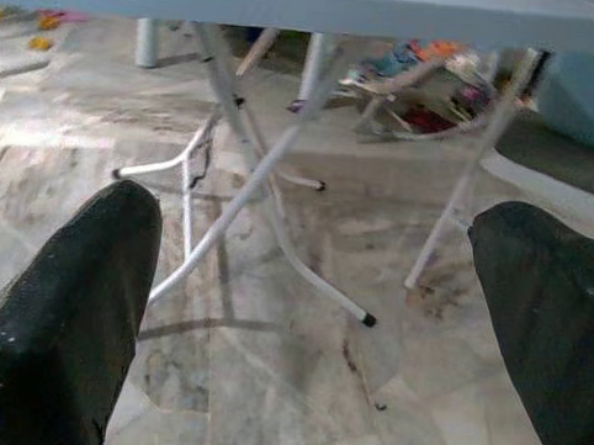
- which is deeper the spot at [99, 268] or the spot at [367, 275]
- The spot at [367, 275].
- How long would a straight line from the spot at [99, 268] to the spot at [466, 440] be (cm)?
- 104.0 cm.
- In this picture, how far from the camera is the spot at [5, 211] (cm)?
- 118.9 cm.
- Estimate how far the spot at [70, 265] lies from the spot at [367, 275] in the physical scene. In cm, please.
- 119.5 cm.
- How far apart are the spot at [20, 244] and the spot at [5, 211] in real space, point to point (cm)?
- 13.2 cm.
